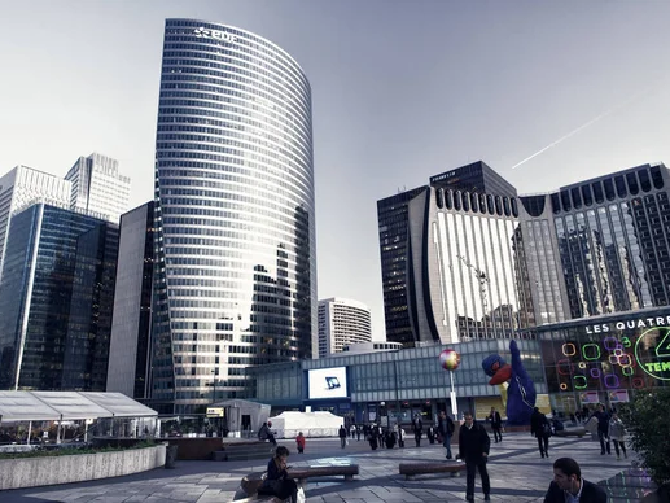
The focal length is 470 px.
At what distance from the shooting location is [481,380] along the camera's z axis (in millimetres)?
73064

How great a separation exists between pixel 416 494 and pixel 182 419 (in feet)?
150

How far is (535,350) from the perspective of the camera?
72.9m

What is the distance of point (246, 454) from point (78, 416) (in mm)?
10042

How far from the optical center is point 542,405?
67.4 metres

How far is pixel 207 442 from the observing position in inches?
1120

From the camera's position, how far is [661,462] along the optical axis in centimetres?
850

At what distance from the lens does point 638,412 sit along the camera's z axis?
931cm

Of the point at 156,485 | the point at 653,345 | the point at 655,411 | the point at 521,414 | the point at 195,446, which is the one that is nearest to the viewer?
the point at 655,411

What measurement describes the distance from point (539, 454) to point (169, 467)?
18353 mm

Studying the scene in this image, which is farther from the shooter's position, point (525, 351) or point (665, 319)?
point (525, 351)

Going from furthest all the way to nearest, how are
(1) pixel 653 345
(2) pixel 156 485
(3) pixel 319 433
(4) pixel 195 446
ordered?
(1) pixel 653 345 → (3) pixel 319 433 → (4) pixel 195 446 → (2) pixel 156 485

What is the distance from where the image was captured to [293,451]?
32960mm

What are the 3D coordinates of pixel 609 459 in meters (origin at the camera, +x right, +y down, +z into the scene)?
(11.67, 8.86, 20.36)

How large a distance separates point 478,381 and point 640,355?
851 inches

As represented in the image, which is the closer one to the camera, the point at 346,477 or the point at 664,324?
the point at 346,477

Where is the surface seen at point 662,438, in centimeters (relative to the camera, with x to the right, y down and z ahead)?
(578, 331, 849)

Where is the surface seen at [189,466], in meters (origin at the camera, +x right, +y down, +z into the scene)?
(-7.74, 11.41, 24.44)

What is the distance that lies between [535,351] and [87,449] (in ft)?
221

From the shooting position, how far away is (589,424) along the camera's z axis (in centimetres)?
2929

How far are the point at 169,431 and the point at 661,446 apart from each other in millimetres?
52037

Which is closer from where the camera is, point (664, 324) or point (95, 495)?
point (95, 495)

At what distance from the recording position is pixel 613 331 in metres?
64.1
